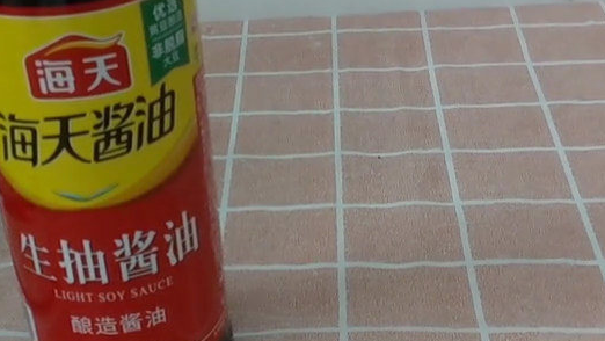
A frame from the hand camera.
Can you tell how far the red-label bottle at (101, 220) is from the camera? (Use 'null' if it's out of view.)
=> Somewhere near 26.4 cm.
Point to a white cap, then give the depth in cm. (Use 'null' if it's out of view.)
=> null
